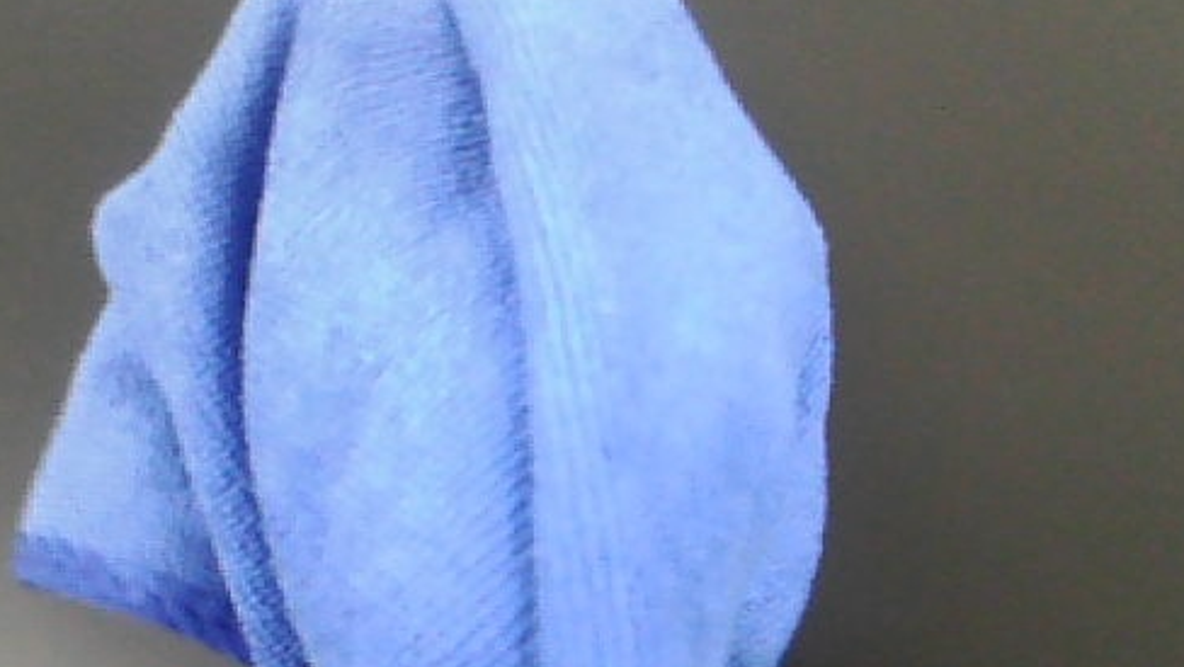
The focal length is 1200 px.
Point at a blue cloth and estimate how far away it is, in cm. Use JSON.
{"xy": [442, 415], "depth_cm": 9.7}
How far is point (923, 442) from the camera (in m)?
0.167
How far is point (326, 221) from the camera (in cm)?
10.9
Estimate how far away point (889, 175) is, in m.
0.184
